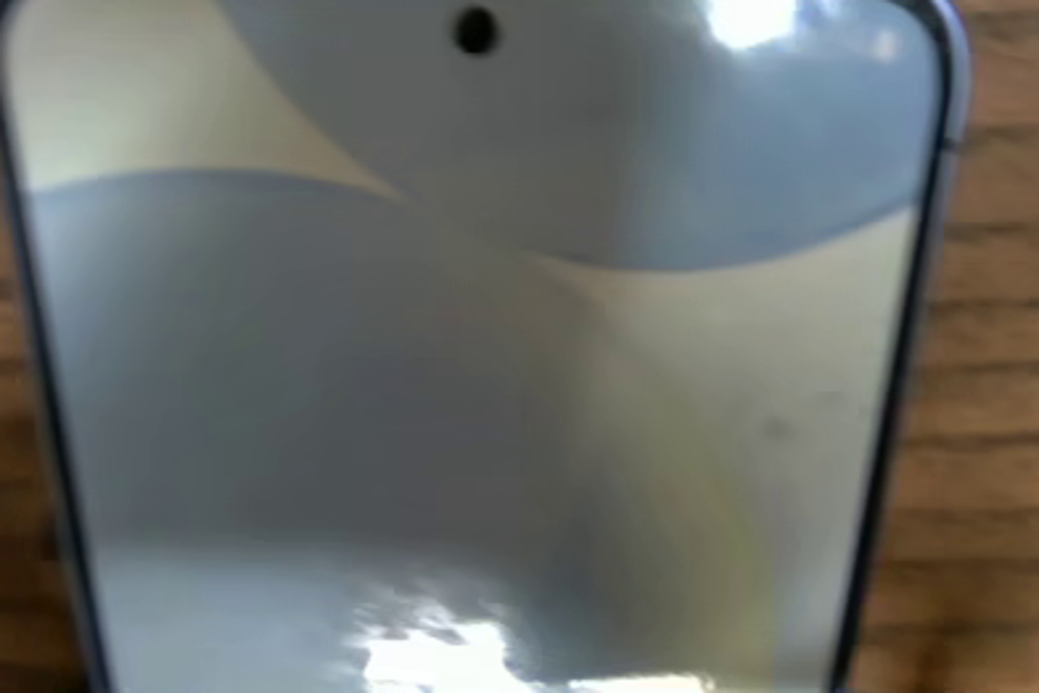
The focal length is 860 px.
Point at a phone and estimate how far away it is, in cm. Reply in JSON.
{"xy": [471, 228], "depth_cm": 6.9}
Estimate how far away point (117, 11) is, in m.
0.06
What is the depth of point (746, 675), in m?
0.09
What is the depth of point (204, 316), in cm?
7.1
